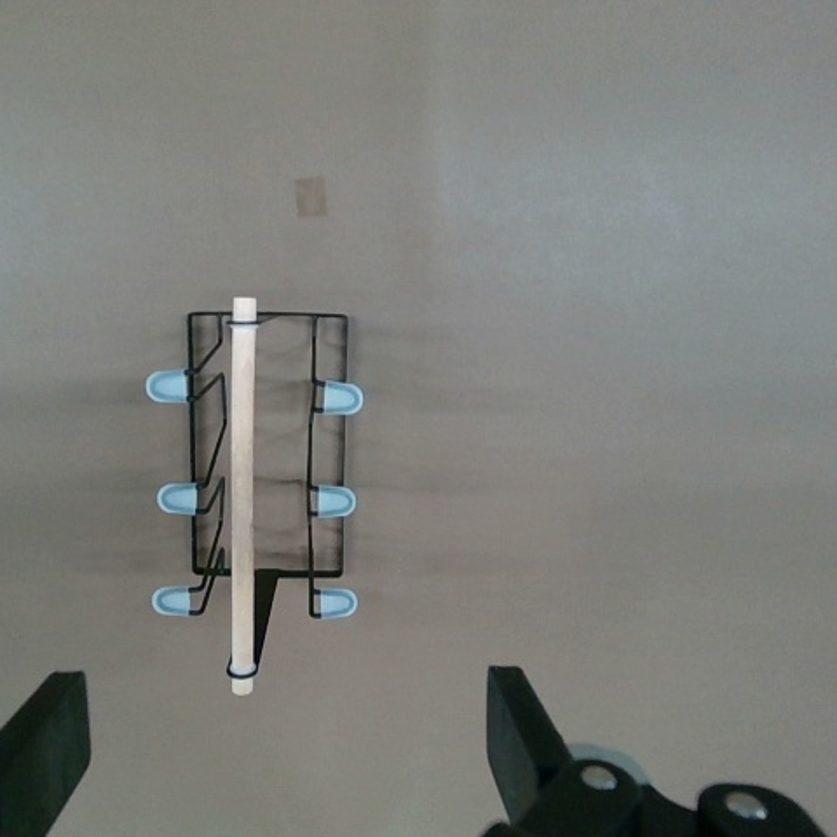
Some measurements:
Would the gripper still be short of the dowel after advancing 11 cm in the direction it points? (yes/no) Yes
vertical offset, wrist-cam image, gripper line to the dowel 10.7 cm up
